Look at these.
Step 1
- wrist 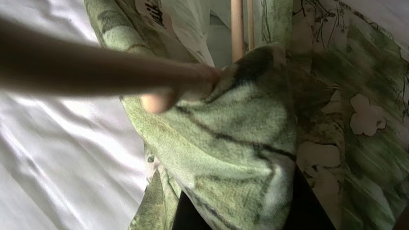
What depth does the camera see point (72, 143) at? 10.8 inches
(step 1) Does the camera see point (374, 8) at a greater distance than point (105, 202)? yes
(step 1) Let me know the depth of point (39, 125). 11.0 inches
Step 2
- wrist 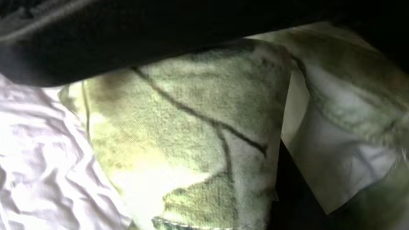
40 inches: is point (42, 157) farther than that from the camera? no
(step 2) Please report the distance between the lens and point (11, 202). 16.9 inches
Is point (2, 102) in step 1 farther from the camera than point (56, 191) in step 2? no
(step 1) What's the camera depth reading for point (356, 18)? 13.5 inches
